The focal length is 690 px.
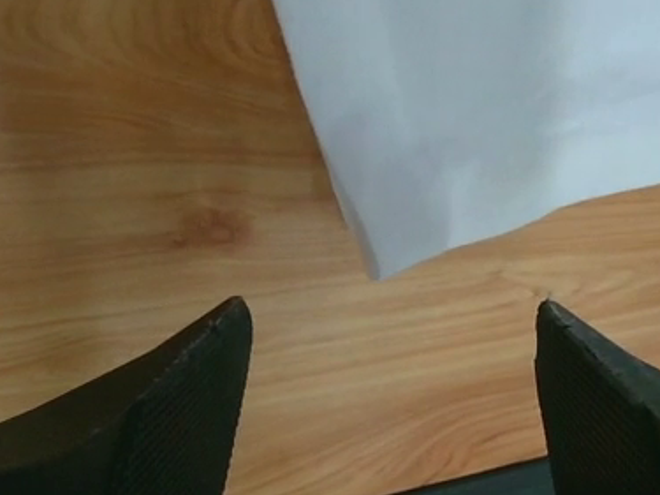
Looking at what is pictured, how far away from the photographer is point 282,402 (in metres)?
0.201

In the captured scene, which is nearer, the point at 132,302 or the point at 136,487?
the point at 136,487

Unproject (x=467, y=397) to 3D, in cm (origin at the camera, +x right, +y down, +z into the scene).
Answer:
(4.5, 4.9, 22.3)

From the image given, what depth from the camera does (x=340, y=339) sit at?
0.194m

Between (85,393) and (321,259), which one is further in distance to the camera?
(321,259)

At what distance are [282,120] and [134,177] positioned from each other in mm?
34

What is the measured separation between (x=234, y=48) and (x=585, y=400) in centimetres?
9.5

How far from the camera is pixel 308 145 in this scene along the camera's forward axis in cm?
15.8

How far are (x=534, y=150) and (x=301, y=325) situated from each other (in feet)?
0.253

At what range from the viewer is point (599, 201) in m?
0.192

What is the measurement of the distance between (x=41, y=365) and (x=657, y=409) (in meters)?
0.142

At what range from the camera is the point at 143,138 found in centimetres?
14.8

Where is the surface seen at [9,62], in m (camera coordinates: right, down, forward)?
(-0.060, -0.035, 0.133)

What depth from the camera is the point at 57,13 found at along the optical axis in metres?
0.131

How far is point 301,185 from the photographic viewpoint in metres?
0.164

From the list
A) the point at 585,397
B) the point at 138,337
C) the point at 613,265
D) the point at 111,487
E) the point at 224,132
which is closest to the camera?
the point at 111,487

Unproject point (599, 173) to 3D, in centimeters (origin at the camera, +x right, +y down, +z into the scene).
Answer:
(7.5, -2.1, 18.5)

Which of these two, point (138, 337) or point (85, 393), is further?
point (138, 337)

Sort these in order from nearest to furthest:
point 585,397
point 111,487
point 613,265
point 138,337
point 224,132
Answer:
point 111,487, point 585,397, point 224,132, point 138,337, point 613,265

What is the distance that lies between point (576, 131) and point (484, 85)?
0.107ft

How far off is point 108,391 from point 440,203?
102mm

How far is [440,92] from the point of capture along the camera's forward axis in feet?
0.521

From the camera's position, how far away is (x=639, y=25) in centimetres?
16.3
